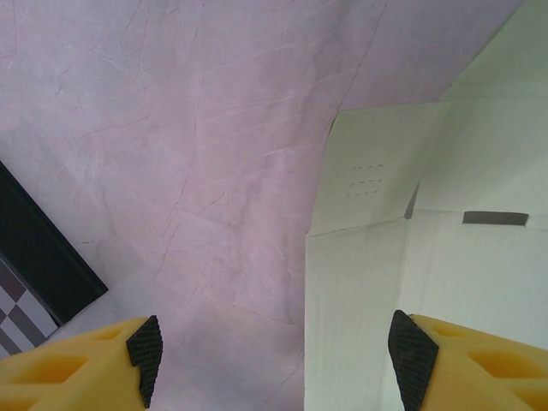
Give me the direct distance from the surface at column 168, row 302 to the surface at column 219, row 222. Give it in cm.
Best guess: 10.1 cm.
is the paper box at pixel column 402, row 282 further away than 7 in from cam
No
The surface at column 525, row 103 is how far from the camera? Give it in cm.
It's roughly 10.8 cm from the lens.
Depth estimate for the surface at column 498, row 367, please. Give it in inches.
The surface at column 498, row 367 sits about 2.7 in away.
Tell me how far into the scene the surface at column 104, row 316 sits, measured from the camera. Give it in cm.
Maybe 31.8 cm.
